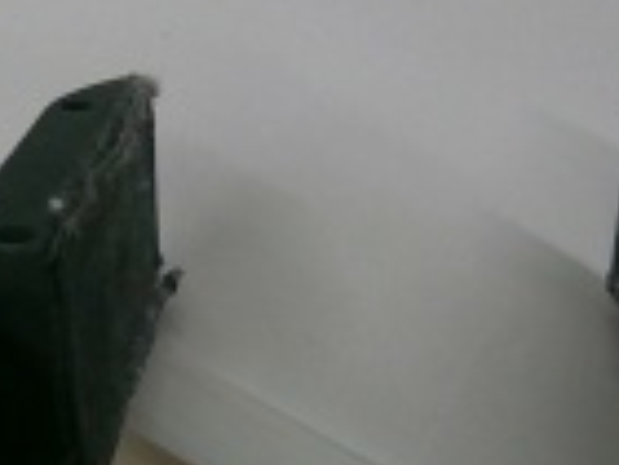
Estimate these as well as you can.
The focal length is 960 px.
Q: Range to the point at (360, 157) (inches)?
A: Somewhere near 5.0 in.
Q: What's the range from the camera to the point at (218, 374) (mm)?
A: It's 108 mm away.
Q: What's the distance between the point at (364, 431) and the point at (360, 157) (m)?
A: Around 0.038 m, point to point.
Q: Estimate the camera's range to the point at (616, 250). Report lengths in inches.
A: It's 4.5 in away.
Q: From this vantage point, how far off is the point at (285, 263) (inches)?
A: Close to 4.6 in.
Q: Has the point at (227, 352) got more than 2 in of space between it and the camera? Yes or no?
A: Yes
